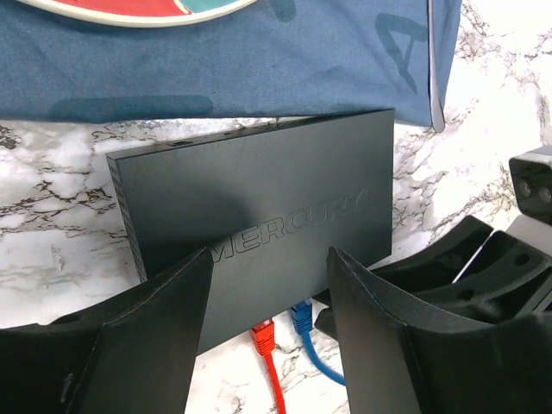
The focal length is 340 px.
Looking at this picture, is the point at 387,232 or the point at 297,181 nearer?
the point at 297,181

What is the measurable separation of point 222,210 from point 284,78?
0.234ft

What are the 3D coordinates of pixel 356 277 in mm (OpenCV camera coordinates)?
(24, 20, 102)

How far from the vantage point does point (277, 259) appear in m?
0.176

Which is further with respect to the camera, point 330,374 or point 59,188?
point 330,374

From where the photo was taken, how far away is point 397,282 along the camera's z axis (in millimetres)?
221

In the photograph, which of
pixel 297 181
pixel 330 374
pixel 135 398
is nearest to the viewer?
pixel 135 398

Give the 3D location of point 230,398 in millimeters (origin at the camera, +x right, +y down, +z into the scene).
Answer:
(-30, 120, 214)

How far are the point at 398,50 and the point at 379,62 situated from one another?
27mm

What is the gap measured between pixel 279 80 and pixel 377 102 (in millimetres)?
67

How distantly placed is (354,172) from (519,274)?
0.320 feet

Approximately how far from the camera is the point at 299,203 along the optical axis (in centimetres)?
17.6

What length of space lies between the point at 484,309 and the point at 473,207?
0.204 meters

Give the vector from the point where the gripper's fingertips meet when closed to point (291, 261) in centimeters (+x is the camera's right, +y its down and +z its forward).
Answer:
(1.3, 0.8, 3.3)

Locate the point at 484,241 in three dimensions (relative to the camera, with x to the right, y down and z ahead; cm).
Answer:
(13.2, 2.0, 21.5)

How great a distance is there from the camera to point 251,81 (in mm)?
156

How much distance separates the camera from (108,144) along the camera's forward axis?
142mm

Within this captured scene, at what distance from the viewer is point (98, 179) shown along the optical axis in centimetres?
14.3

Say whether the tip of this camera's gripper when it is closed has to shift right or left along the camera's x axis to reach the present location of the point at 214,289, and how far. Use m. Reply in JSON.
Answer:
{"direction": "left", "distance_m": 0.024}

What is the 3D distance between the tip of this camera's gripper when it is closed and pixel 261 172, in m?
0.038

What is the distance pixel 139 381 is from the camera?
3.07 inches

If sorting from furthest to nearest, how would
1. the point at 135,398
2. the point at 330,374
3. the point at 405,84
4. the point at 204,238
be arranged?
the point at 330,374 > the point at 405,84 > the point at 204,238 > the point at 135,398

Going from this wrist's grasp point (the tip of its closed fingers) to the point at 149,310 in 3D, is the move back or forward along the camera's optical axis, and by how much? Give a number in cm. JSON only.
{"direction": "back", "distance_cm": 6.5}

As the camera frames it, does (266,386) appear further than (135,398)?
Yes

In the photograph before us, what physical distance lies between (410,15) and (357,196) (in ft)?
0.412

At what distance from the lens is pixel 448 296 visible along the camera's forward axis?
0.596 feet

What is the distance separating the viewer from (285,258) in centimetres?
17.9
